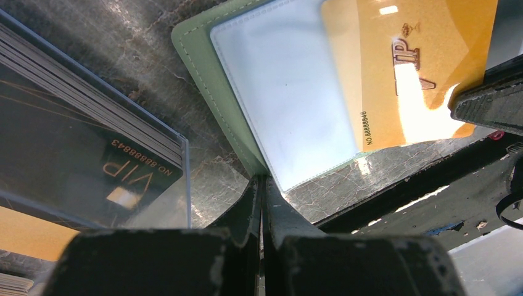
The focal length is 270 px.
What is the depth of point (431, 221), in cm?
22.7
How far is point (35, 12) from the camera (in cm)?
8.5
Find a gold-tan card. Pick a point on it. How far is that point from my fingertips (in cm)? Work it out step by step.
Where the fingertips would meet: pixel (262, 182), depth ≈ 14.9 cm
Gold-tan card: pixel (409, 44), depth ≈ 10.2 cm
Forward = object depth − fingertip depth = 10.2 − 14.9 = -4.7 cm
Right of the fingertips ≈ 5.7 cm
Down from the fingertips ≈ -5.9 cm
Distance = √(forward² + right² + down²) = √((-4.7)² + 5.7² + (-5.9)²) = 9.5 cm
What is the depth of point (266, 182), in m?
0.129
